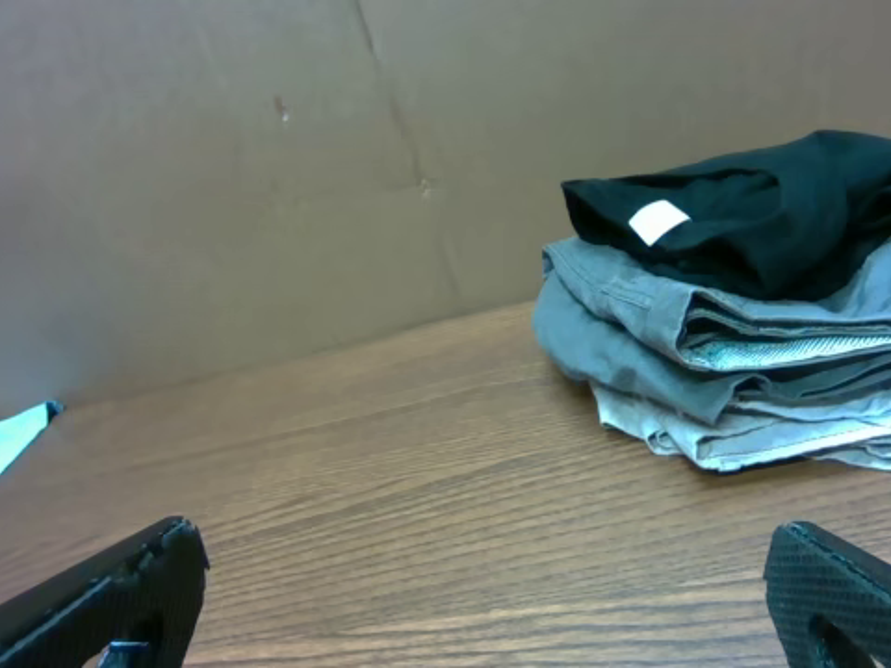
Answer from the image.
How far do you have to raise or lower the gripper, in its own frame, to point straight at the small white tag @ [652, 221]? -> down 3.3 cm
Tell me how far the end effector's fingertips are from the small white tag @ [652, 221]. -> 36.2 cm
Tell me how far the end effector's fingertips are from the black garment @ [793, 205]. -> 33.4 cm
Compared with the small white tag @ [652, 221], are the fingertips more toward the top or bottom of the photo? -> bottom
